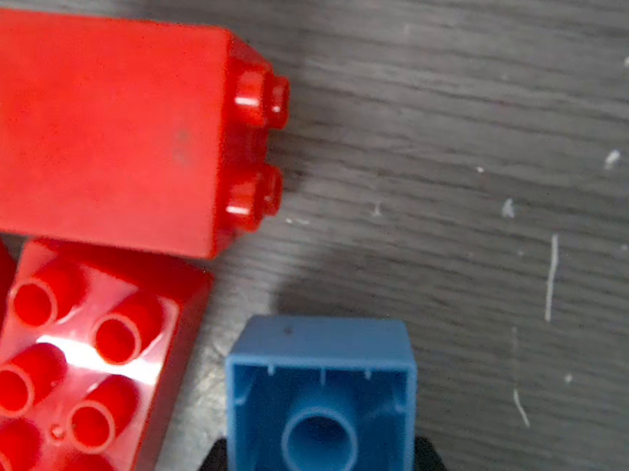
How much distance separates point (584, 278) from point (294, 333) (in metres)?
0.057

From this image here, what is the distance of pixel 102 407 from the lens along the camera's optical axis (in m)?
0.088

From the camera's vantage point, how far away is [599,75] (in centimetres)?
8.5

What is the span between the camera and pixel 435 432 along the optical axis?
104 millimetres

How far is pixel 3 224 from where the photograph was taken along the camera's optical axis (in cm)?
7.5

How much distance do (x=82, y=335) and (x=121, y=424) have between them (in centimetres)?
1.7

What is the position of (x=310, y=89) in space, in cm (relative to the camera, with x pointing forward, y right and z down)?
(9.4, -0.1, -2.8)

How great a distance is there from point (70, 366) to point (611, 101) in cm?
11.3

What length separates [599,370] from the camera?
3.75 inches

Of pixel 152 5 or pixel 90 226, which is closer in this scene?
pixel 90 226

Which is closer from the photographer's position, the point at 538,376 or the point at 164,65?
the point at 164,65

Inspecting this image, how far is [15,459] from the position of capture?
0.095m

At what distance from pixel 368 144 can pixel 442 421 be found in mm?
56

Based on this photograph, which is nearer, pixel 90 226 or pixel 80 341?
pixel 90 226

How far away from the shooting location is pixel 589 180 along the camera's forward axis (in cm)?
8.9

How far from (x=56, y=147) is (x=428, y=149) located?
64mm

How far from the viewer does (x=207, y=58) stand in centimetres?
6.6

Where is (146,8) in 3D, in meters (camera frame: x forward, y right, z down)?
(0.095, -0.035, -0.044)

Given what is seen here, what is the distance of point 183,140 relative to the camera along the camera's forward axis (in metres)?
0.068

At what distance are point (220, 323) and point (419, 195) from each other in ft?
0.164

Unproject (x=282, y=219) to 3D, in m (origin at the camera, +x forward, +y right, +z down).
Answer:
(0.100, -0.007, -0.004)
